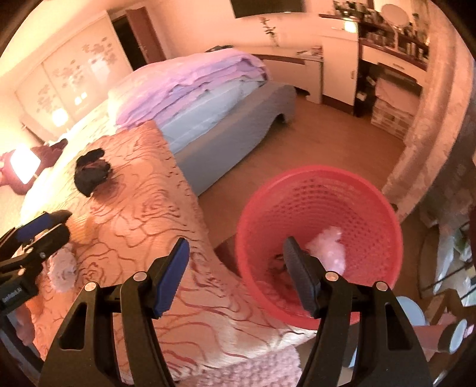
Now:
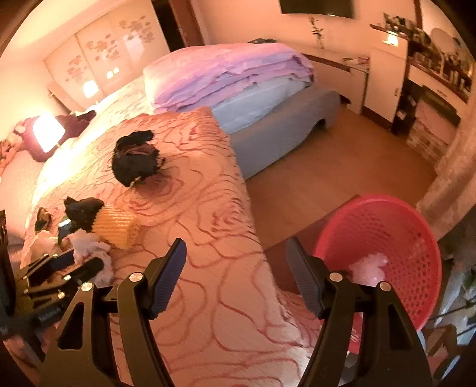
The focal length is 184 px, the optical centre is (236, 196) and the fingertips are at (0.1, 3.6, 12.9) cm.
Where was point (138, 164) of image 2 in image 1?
[91, 175]
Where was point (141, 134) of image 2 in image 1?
[95, 152]
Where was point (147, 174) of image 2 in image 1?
[98, 183]
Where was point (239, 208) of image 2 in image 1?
[163, 196]
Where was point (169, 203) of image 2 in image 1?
[115, 202]
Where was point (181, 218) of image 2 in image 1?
[122, 212]
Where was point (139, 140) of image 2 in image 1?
[94, 158]
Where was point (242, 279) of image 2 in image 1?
[161, 251]
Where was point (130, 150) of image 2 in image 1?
[85, 165]
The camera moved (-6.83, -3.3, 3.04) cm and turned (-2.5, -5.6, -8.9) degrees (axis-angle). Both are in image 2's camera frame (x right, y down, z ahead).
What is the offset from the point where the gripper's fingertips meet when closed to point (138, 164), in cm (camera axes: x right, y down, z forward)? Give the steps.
Same point in image 1: (91, 175)
Lens distortion: too large to triangulate
Estimated depth ~ 19.3 cm
Right of the camera ~ -11.6 cm
Down from the camera ~ -3.9 cm
Offset = (right, down, depth) - fingertips = (-11.6, -3.9, 19.3) - (0.1, 3.6, 12.9) = (-11.7, -7.5, 6.4) cm
Between the fingers? no
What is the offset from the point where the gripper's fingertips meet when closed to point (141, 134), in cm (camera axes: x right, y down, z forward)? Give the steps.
Same point in image 1: (95, 152)
Lens distortion: too large to triangulate
Estimated depth ~ 22.5 cm
Right of the camera ~ -13.5 cm
Down from the camera ~ -8.9 cm
Offset = (right, down, depth) - fingertips = (-13.5, -8.9, 22.5) - (0.1, 3.6, 12.9) = (-13.6, -12.5, 9.6) cm
Between the fingers? no
